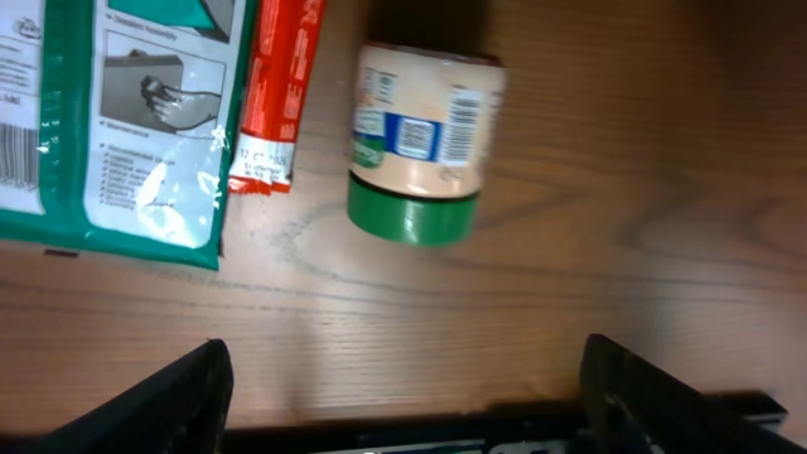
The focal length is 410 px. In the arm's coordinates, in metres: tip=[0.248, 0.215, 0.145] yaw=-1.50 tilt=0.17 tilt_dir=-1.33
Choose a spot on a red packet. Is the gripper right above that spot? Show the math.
Red packet: pixel (259, 146)
Going straight down, the gripper lands at: (362, 213)
Gap right in the image ≈ -0.049 m
Gap up in the image ≈ 0.024 m
Image right, in the arm's axes = (cos(yaw), sin(yaw)) = (cos(-1.50), sin(-1.50)) = (0.071, -0.997)
Image up, in the arm's axes = (-sin(yaw), cos(yaw)) = (0.997, 0.071)
Move = gap right * image right + gap up * image up = -0.049 * (0.071, -0.997) + 0.024 * (0.997, 0.071) = (0.020, 0.051) m
Goal = tip + move = (0.248, 0.215) + (0.020, 0.051) = (0.268, 0.266) m
Length of the move = sqrt(0.020^2 + 0.051^2) = 0.055 m
Lined up (within 0.02 m)? 0.055 >= 0.02, so no
